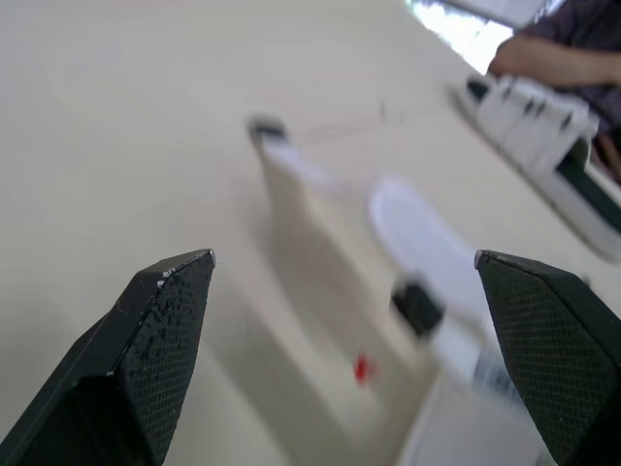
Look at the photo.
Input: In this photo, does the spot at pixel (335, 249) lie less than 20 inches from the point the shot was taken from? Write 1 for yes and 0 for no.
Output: 1
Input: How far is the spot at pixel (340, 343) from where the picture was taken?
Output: 7.2 inches
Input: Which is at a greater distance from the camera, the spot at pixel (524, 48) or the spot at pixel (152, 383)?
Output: The spot at pixel (524, 48)
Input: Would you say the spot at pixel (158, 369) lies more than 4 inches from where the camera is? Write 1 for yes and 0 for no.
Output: 0
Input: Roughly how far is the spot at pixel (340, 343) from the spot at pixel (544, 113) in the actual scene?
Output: 13.8 inches
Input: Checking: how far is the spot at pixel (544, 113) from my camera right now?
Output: 15.2 inches
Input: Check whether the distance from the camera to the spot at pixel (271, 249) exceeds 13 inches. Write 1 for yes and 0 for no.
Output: 0
